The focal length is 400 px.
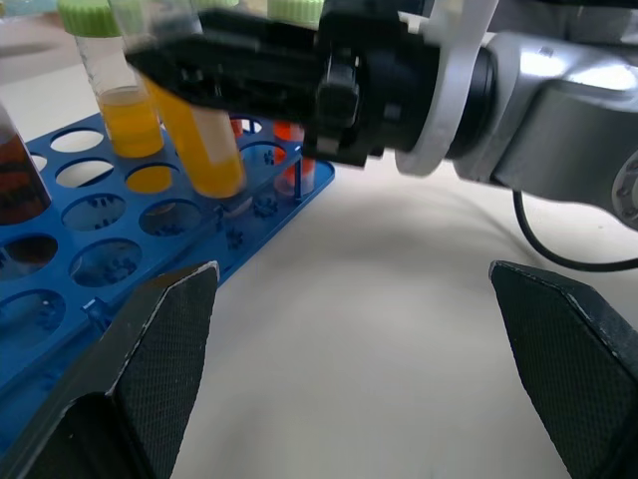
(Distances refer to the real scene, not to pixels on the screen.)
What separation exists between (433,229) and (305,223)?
0.082 m

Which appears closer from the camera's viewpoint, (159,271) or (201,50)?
(201,50)

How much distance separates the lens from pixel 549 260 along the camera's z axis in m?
0.235

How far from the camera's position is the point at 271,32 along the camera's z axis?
15.0 centimetres

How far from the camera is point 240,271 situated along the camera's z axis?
0.223m

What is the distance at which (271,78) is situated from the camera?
13.6 cm

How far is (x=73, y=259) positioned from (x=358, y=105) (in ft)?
0.437

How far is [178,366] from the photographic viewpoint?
0.075 m

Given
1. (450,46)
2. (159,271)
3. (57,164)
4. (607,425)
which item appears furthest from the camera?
(57,164)

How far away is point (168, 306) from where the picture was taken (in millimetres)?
72

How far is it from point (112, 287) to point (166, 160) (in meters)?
0.095

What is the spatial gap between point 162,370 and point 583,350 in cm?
7.2

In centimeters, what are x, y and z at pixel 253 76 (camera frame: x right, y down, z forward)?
(-2.3, -5.7, 13.6)

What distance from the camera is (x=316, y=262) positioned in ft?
0.751

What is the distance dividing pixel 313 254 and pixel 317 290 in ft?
0.091

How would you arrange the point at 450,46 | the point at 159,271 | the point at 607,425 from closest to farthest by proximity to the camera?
the point at 607,425
the point at 450,46
the point at 159,271

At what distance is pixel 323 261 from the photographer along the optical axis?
0.230 metres

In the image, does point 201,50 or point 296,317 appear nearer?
point 201,50

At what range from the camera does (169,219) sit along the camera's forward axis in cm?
19.3

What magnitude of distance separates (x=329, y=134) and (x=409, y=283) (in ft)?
0.333

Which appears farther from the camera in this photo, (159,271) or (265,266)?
(265,266)

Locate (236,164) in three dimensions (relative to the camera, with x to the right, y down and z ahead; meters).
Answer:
(-0.041, -0.038, 0.195)

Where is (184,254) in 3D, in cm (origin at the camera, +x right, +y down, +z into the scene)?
(-6.2, 0.7, 18.2)
